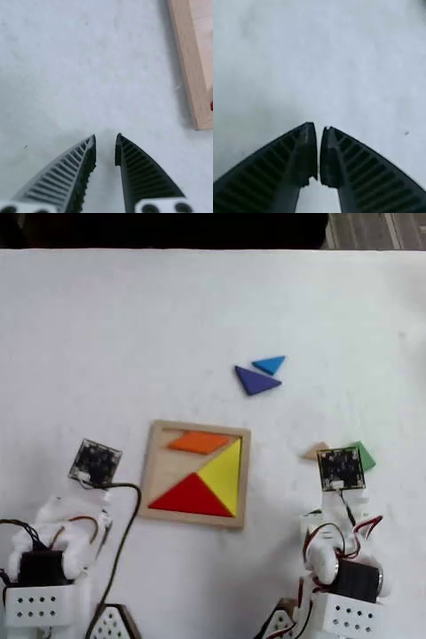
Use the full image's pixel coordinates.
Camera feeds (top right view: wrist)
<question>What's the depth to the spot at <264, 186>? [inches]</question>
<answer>4.0in</answer>
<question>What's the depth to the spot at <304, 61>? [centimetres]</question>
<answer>13.7cm</answer>
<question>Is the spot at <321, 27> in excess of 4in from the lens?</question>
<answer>Yes</answer>
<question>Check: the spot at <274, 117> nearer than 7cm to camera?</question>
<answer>No</answer>
